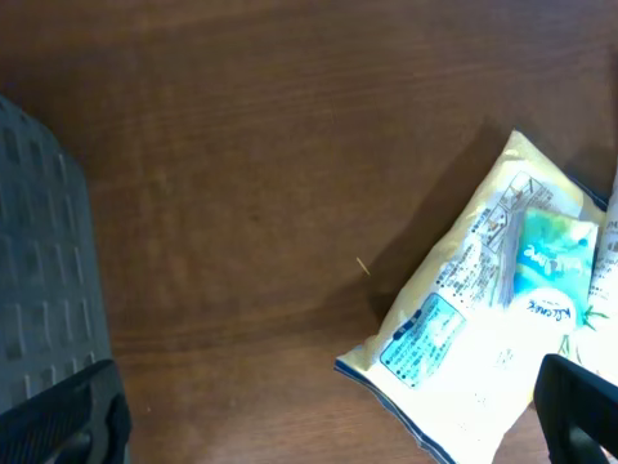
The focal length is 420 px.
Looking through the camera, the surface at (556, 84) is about 32.7 centimetres away.
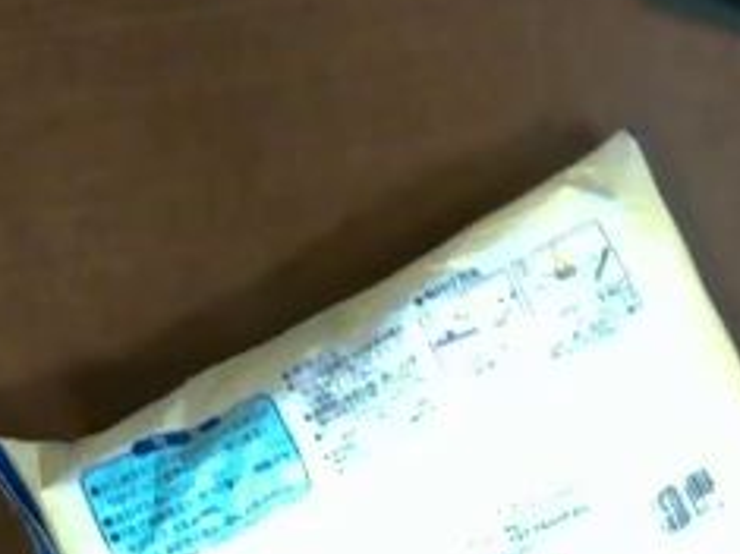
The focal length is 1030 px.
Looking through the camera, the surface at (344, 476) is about 28.9 centimetres away.
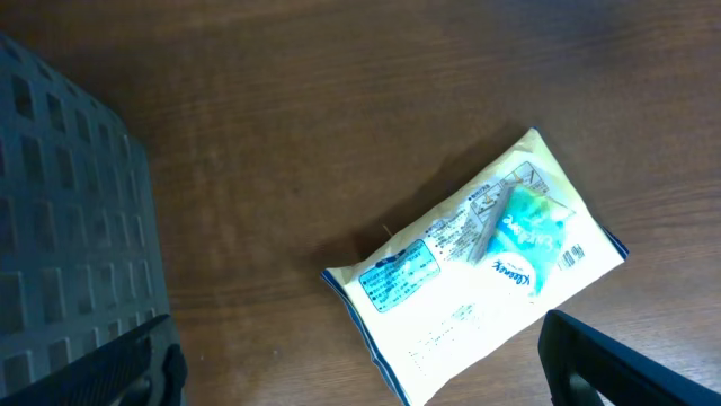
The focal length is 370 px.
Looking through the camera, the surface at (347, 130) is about 33.5 centimetres away.
